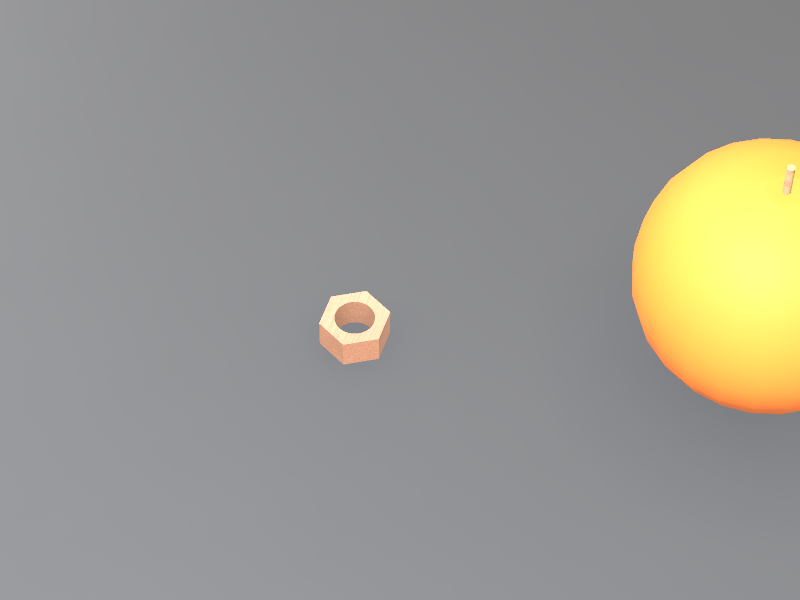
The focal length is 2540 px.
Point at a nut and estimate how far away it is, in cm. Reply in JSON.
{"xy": [351, 313], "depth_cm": 78.6}
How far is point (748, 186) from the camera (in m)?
0.73
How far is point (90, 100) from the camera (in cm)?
84.8
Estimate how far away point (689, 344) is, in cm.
72.9
